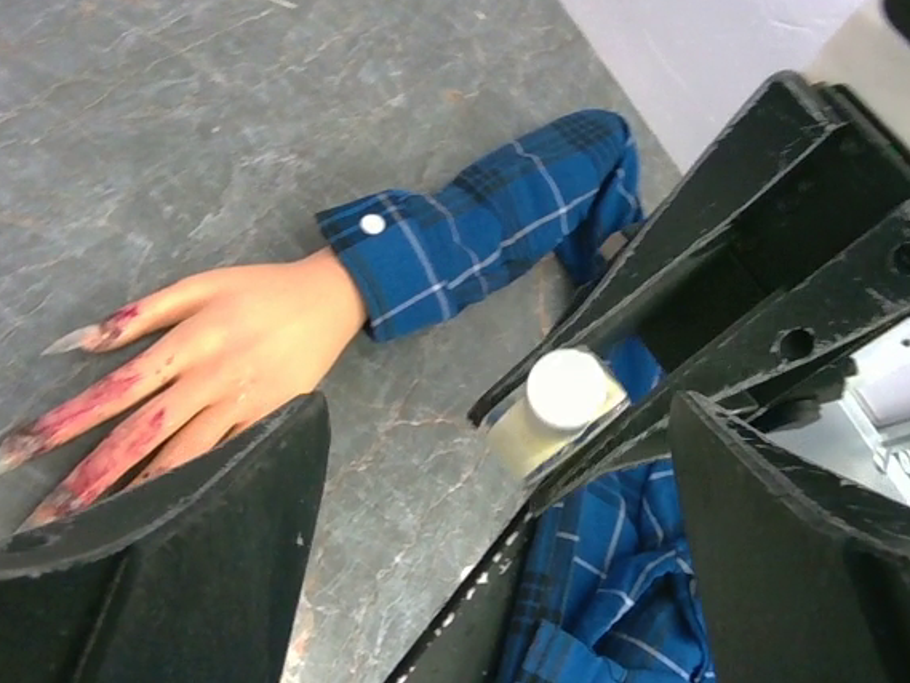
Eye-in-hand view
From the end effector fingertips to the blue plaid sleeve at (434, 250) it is 27.2 centimetres.
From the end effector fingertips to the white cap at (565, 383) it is 2.3 centimetres.
